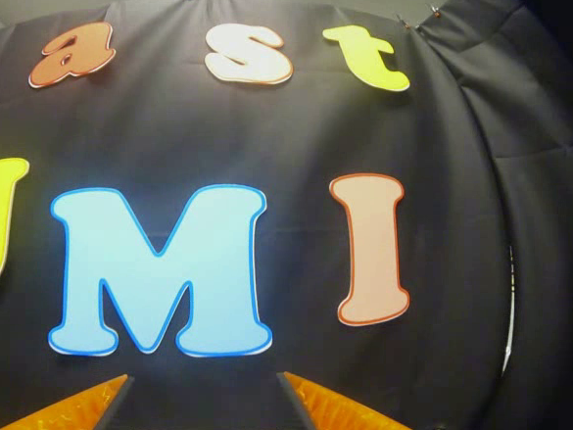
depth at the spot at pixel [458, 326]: 0.564 m
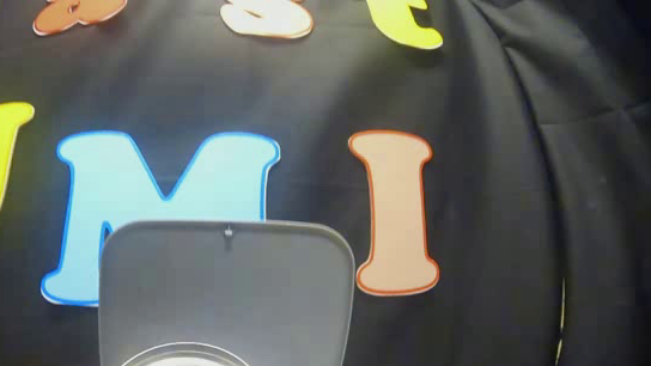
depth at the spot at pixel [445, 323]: 0.609 m
